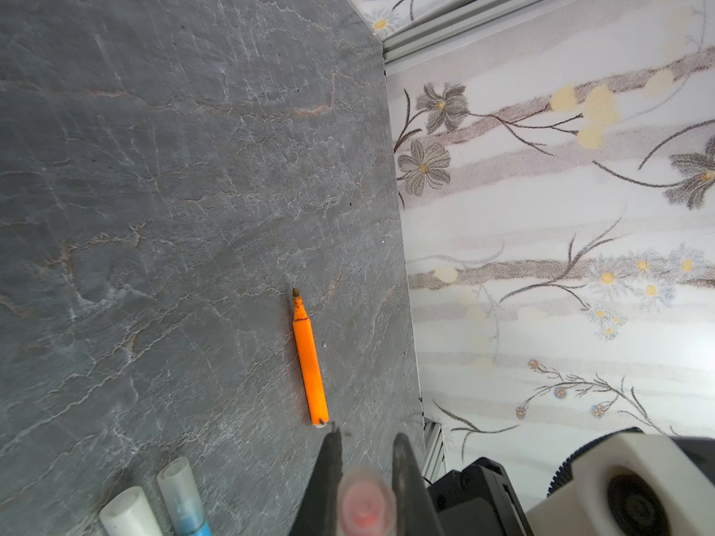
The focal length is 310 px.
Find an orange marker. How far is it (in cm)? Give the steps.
Position in the image: (304, 334)
Opposite edges: (295, 288), (321, 426)
Apparent size = √((321 − 295)² + (426 − 288)²) = 140 px
Real size ≈ 12.0 cm
Distance from the camera = focal length × real size ÷ apparent size = 310 × 12.0 ÷ 140 = 26.6 cm
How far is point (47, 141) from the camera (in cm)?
13.5
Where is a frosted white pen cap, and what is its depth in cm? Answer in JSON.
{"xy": [127, 516], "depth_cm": 14.1}
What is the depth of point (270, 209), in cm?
25.5
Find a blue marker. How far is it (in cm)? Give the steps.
Position in the image: (176, 479)
Opposite edges: (168, 512), (201, 501)
Apparent size = √((201 − 168)² + (512 − 501)²) = 35 px
Real size ≈ 1.8 cm
Distance from the camera = focal length × real size ÷ apparent size = 310 × 1.8 ÷ 35 = 15.9 cm
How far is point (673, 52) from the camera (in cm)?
43.7
